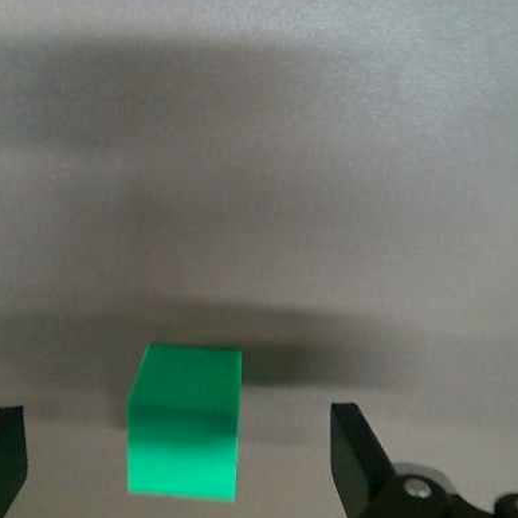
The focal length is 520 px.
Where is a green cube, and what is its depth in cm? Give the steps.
Pixel: (184, 397)
Edge pixels: (178, 495), (187, 347)
Span in pixels = √((187 − 178)² + (495 − 347)²) = 148 px
Actual span ≈ 4.7 cm
Distance = focal length × actual span / span in pixels = 520 × 4.7 / 148 = 16.5 cm
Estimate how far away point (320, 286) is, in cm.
17.2
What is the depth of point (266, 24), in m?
0.149
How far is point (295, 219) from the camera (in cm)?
16.5
